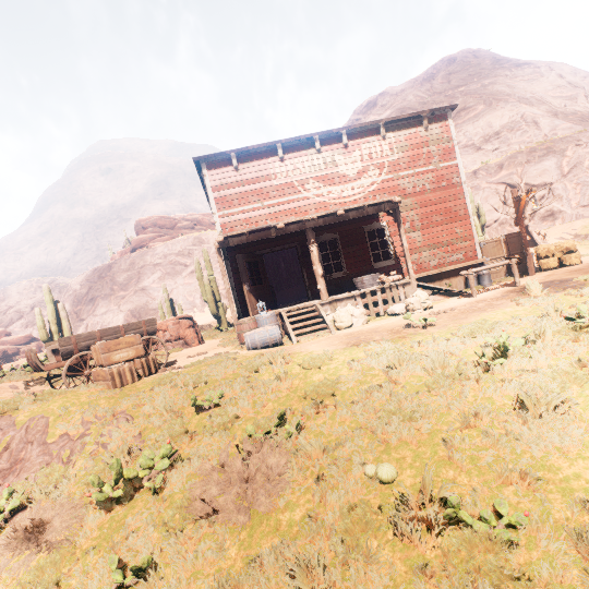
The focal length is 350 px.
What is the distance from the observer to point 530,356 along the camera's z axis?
17.8 ft

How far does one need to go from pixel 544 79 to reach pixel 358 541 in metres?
56.8

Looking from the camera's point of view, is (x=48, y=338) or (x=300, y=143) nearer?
(x=300, y=143)

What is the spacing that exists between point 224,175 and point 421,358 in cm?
1021

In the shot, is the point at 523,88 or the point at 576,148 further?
the point at 523,88

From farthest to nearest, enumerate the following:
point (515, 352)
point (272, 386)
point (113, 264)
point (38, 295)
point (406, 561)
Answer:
1. point (38, 295)
2. point (113, 264)
3. point (272, 386)
4. point (515, 352)
5. point (406, 561)

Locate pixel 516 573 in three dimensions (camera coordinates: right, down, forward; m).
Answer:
(1.74, 2.20, 2.72)

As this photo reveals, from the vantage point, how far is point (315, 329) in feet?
37.6

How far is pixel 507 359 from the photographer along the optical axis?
5.50 metres

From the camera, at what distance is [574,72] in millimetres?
46364

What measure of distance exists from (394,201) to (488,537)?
10275 millimetres

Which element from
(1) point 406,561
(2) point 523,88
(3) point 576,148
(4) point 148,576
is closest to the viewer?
(1) point 406,561

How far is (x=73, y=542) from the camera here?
4371 mm

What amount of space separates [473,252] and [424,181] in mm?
3482

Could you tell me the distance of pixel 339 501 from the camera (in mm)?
3793

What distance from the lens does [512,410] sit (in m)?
4.46

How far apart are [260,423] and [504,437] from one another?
335 centimetres

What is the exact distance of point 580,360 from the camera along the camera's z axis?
4966mm

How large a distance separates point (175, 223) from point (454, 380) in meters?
56.1

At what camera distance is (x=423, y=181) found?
1445cm

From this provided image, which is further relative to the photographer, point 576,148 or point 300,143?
point 576,148

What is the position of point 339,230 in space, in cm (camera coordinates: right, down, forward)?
(173, -246, 1389)

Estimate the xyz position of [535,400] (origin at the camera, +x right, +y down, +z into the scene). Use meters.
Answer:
(2.84, 1.27, 4.23)
